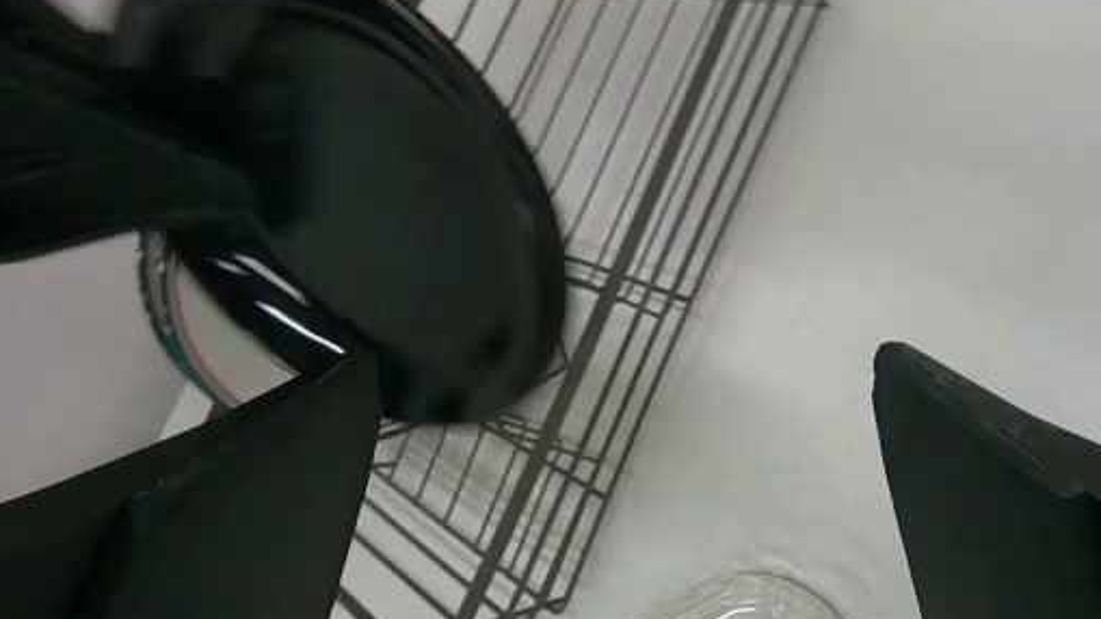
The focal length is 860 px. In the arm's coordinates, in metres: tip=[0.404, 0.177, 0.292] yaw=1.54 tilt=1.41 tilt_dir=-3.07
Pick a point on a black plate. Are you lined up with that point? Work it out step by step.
Black plate: pixel (403, 239)
Going straight down, the gripper lands at: (997, 562)
Gap right in the picture ~ -0.088 m
Gap up in the picture ~ 0.062 m
Picture right, in the arm's axes = (cos(yaw), sin(yaw)) = (cos(1.54), sin(1.54)) = (0.031, 1.000)
Picture up, in the arm's axes = (-sin(yaw), cos(yaw)) = (-1.000, 0.031)
Move = gap right * picture right + gap up * picture up = -0.088 * (0.031, 1.000) + 0.062 * (-1.000, 0.031) = (-0.065, -0.086) m
New position = tip + move = (0.404, 0.177) + (-0.065, -0.086) = (0.339, 0.091) m
Distance to move = sqrt((-0.065)**2 + (-0.086)**2) = 0.108 m
Lined up (within 0.02 m)? 0.108 >= 0.02, so no
